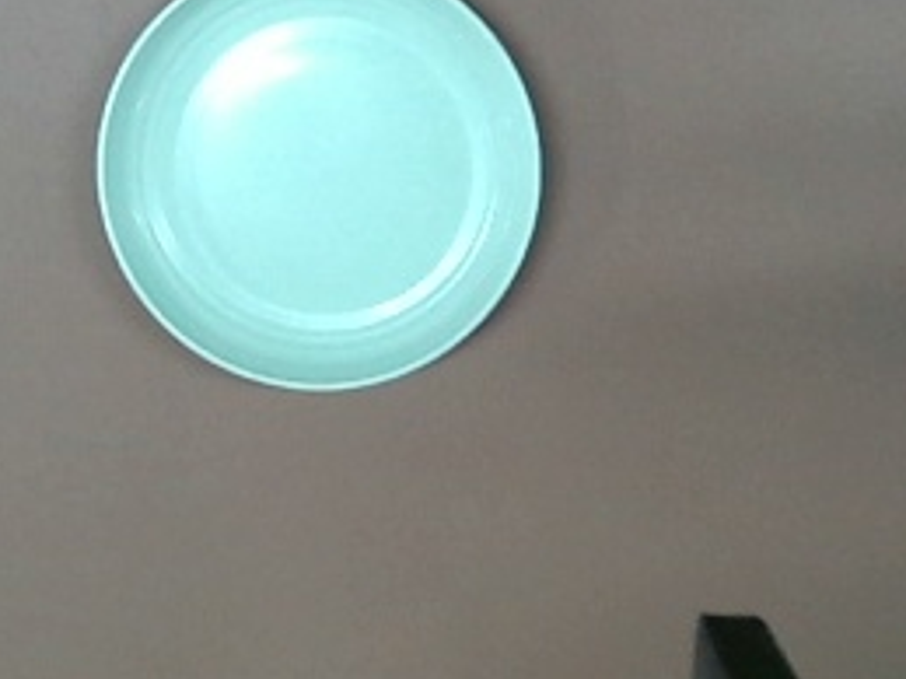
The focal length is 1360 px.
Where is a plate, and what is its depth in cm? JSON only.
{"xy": [320, 145], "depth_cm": 62.8}
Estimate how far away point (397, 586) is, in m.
0.655
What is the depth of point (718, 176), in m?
0.628
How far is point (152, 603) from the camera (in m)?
0.660
